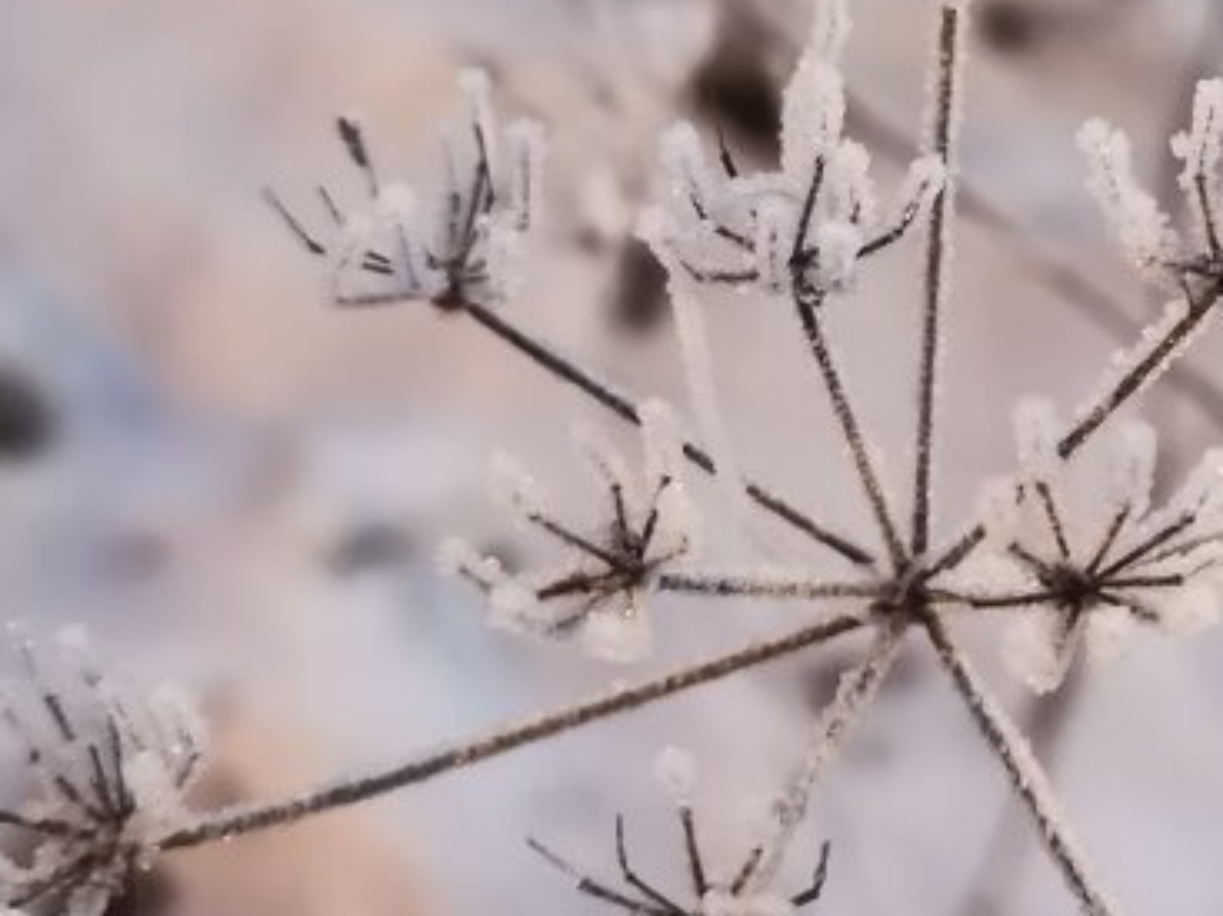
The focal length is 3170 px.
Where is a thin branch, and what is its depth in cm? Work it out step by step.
Position in the image: (501, 737)
Endpoints: (161, 844), (868, 624)
Size in pixels = sqrt((868 - 161)^2 + (844 - 624)^2) = 740 px
Real size ≈ 3.4 cm
Distance = focal length * real size / size in pixels = 3170 * 3.4 / 740 = 14.6 cm
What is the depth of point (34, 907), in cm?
15.1
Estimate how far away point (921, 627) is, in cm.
15.4
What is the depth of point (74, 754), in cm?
14.8
